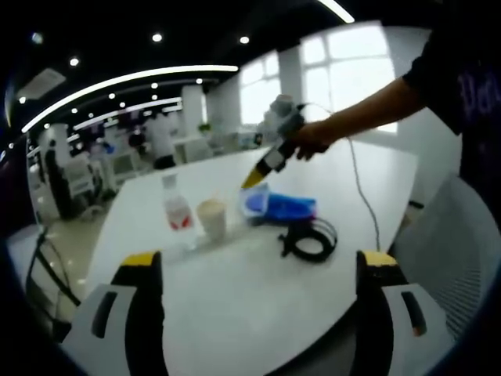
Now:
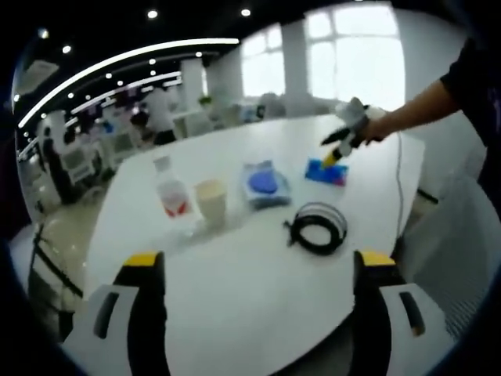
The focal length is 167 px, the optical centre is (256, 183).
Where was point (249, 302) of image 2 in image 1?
[246, 305]
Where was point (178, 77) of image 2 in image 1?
[178, 103]
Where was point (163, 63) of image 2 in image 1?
[165, 88]
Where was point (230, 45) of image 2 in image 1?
[229, 72]
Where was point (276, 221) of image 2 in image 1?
[272, 235]
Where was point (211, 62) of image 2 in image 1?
[211, 89]
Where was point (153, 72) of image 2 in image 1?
[154, 96]
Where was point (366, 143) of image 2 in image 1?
moved
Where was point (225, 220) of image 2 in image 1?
[224, 235]
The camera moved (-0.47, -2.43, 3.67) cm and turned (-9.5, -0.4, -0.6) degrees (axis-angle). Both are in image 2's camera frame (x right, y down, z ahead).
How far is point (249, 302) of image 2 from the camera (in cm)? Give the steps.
Match in image 1: (246, 305)
Lens distortion: too large to triangulate
Depth by eye ≈ 20.2 cm
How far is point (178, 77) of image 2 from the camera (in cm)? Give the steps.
Match in image 1: (178, 103)
Lens distortion: too large to triangulate
Depth by eye ≈ 454.4 cm
